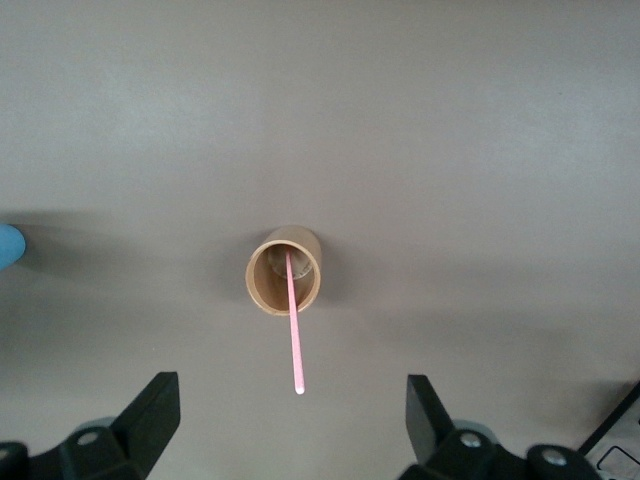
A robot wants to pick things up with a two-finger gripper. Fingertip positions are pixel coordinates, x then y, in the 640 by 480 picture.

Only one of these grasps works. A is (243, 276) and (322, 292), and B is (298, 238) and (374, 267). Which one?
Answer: A

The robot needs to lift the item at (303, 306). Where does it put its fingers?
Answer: [[240, 284], [323, 298]]

